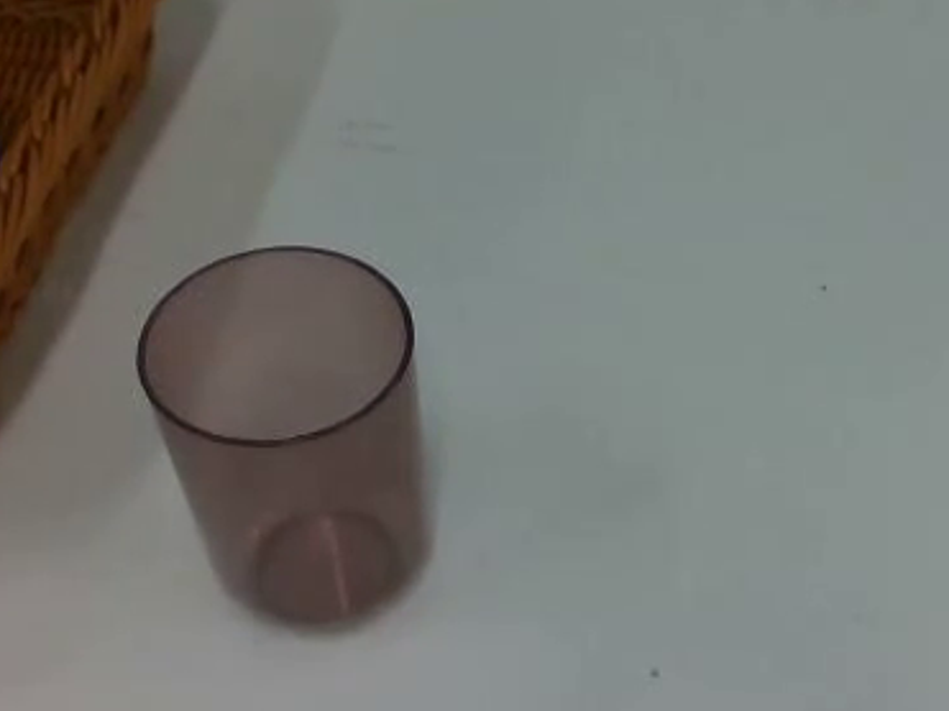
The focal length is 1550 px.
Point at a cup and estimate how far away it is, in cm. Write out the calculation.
Pixel: (277, 379)
Edge pixels: (269, 250), (294, 620)
Apparent size = √((294 − 269)² + (620 − 250)²) = 371 px
Real size ≈ 10.4 cm
Depth = focal length × real size ÷ apparent size = 1550 × 10.4 ÷ 371 = 43.5 cm
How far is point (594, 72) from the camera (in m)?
0.63
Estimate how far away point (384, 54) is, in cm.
63.2
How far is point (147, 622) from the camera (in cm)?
45.2
